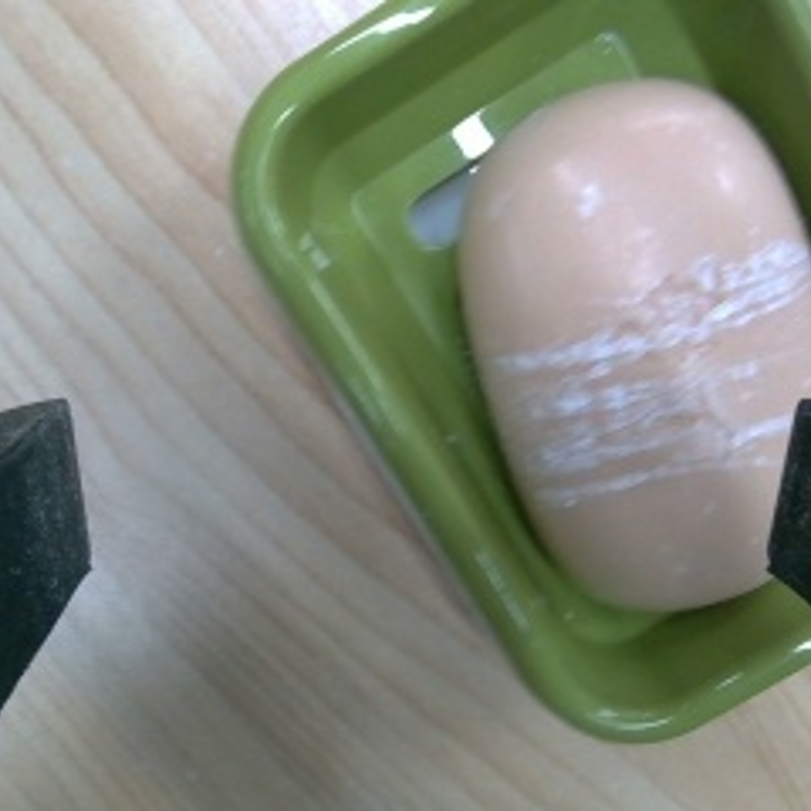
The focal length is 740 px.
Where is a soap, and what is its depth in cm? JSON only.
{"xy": [643, 305], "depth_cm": 11.9}
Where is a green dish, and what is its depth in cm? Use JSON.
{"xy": [349, 140], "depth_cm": 13.3}
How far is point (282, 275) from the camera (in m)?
0.113
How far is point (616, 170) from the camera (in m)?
0.119
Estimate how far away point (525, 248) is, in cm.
12.1
